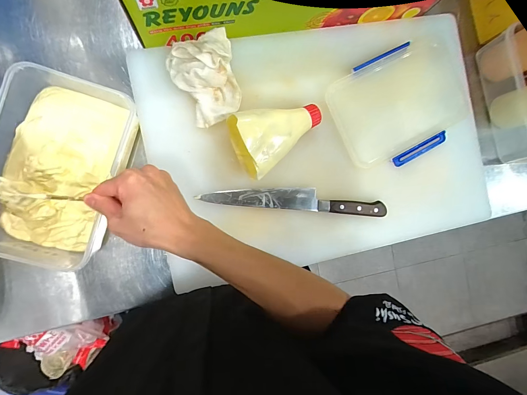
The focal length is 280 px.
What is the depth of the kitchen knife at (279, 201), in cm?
46.9
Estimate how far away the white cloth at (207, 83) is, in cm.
43.0
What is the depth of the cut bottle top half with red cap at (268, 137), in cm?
43.2
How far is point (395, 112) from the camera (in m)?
0.480
